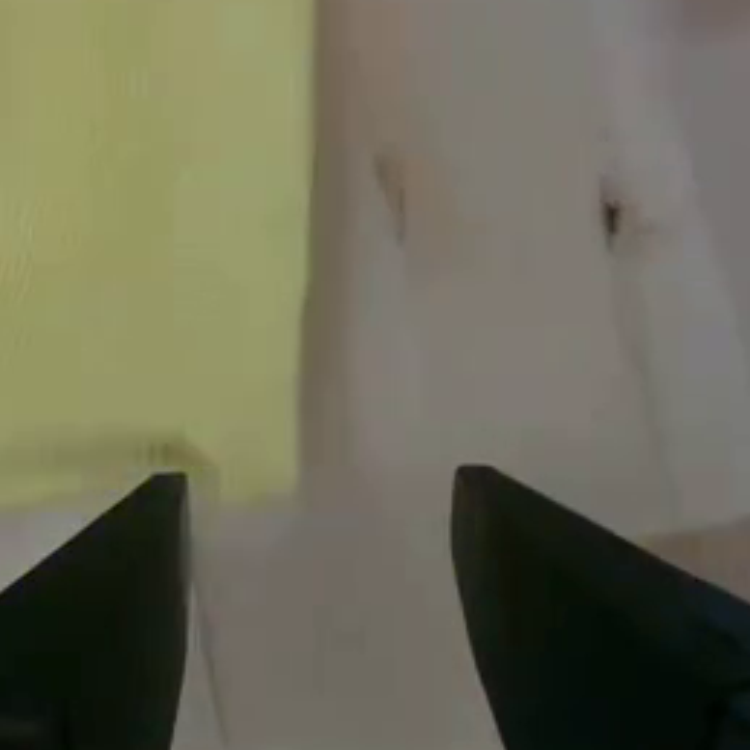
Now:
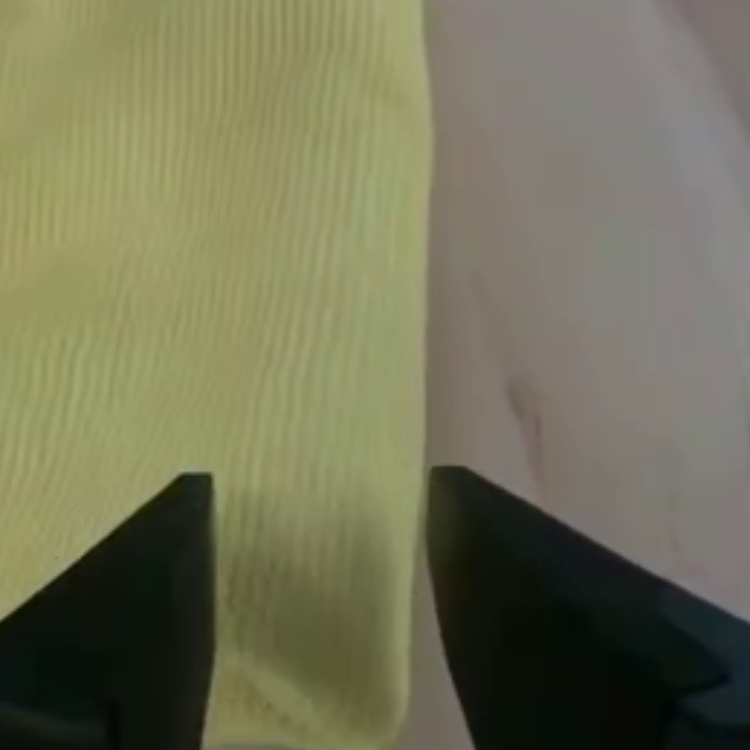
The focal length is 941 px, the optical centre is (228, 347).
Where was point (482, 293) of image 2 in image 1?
[346, 66]
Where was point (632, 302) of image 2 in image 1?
[494, 63]
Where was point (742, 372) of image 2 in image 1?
[596, 128]
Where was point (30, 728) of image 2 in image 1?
on the gripper
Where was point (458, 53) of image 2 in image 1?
out of view
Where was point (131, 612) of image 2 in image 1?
on the gripper
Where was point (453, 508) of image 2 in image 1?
on the gripper
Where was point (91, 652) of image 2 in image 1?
on the gripper
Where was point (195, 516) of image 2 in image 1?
on the gripper
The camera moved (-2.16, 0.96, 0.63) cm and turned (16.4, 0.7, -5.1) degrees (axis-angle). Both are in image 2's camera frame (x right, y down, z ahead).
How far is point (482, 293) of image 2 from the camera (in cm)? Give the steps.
Match in image 1: (346, 66)
Lens distortion: small
With the camera's turn undone = (346, 66) rotated by (-16.4, -0.7, 5.1) degrees = (342, 354)
Shift in x = 342 - 482 = -140 px
Pixels from centre = 342 - 228 = 114 px
Depth = (focal length · move right - pixels from centre · move ahead) / shift = (941 · (-2.16) - 114 · 0.63) / (-140) = (-2032.56 - 71.82) / (-140) = -2104.38 / (-140) = 15.0 cm
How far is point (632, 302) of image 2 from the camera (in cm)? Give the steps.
Match in image 1: (494, 63)
Lens distortion: small
With the camera's turn undone = (494, 63) rotated by (-16.4, -0.7, 5.1) degrees = (483, 364)
Shift in x = 483 - 632 = -149 px
Pixels from centre = 483 - 228 = 255 px
Depth = (focal length · move right - pixels from centre · move ahead) / shift = (941 · (-2.16) - 255 · 0.63) / (-149) = (-2032.56 - 160.65) / (-149) = -2193.21 / (-149) = 14.7 cm
